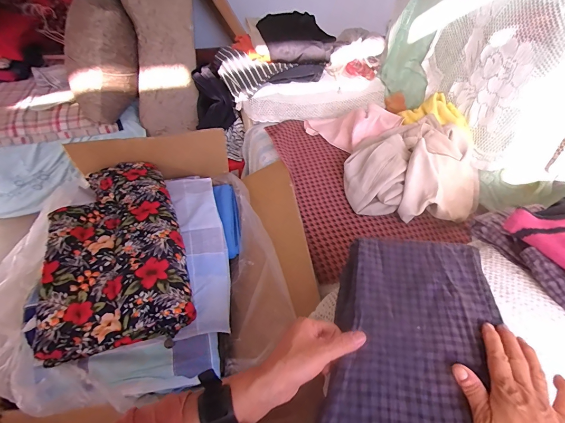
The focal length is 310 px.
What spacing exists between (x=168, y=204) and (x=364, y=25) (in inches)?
87.03

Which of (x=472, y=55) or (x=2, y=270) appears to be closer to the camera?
(x=2, y=270)

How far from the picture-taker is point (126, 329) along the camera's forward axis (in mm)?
475

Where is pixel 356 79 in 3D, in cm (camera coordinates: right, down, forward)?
(26.5, -47.1, 109.3)

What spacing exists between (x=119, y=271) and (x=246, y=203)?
327 mm

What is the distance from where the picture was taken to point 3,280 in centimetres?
53.6

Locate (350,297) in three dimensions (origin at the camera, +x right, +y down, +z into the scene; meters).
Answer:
(0.097, 0.122, 0.433)

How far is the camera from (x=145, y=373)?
510 mm

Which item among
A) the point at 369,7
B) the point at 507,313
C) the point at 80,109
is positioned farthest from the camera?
the point at 369,7

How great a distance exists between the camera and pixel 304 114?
3.507 ft

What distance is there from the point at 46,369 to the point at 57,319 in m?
0.096

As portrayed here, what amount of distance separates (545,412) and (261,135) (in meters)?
0.905

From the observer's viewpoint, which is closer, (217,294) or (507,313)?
(507,313)

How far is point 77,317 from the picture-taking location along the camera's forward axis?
0.476 meters

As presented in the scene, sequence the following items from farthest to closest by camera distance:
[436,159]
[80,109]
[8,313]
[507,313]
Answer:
1. [80,109]
2. [436,159]
3. [8,313]
4. [507,313]

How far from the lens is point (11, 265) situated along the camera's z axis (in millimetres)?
545

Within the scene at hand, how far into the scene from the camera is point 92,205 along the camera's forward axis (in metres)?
0.630

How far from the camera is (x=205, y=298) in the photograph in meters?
0.575

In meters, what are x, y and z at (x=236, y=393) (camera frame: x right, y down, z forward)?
(-0.050, 0.196, 0.328)

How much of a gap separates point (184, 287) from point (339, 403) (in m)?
0.305

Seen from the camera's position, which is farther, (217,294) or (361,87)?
(361,87)

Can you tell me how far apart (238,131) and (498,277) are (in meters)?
0.940

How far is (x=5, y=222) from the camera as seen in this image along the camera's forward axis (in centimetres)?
120.3
